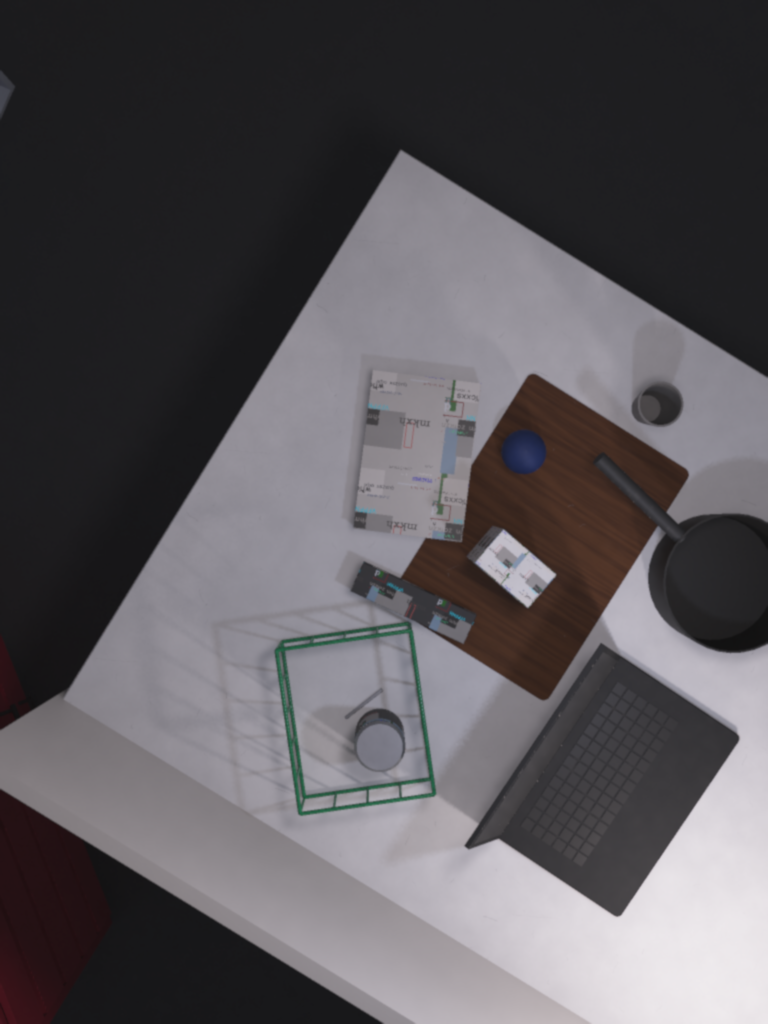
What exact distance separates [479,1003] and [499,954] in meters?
0.209

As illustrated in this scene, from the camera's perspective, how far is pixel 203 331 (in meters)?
2.528

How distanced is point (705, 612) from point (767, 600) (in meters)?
0.096

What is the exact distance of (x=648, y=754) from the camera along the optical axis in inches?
73.02

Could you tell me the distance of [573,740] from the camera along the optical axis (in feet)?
6.086

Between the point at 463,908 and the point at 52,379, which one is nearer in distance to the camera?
the point at 463,908

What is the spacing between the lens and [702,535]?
185.9 centimetres

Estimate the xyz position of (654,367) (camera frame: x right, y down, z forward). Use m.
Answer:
(0.410, -0.219, 1.859)

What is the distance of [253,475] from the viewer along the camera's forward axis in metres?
1.859

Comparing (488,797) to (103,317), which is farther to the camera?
(103,317)

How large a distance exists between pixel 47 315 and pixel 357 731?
1.229 meters

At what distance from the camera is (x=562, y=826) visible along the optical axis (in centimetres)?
185.6

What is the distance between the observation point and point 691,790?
1.857 metres

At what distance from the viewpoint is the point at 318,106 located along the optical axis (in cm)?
252.2

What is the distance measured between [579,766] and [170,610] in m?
0.663

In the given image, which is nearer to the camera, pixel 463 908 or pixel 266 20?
pixel 463 908

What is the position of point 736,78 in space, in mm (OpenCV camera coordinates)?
(725, -892, 2524)
